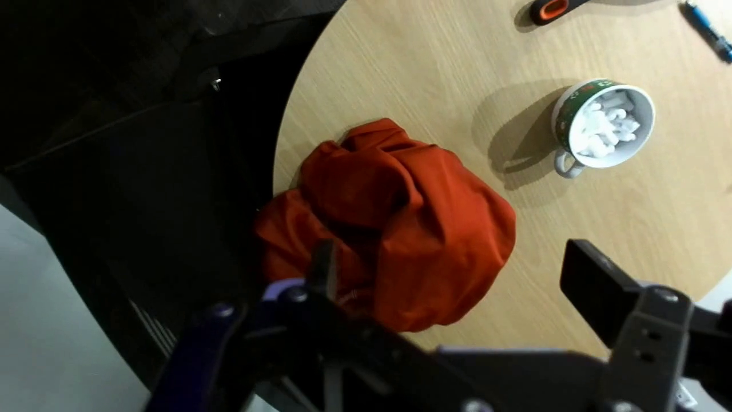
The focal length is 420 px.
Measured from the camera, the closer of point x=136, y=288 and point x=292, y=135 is point x=136, y=288.
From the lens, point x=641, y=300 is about 114mm away.
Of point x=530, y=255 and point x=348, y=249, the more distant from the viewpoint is point x=530, y=255.
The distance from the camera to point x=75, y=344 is 1309mm.
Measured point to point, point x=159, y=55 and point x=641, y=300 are 1460mm apart.
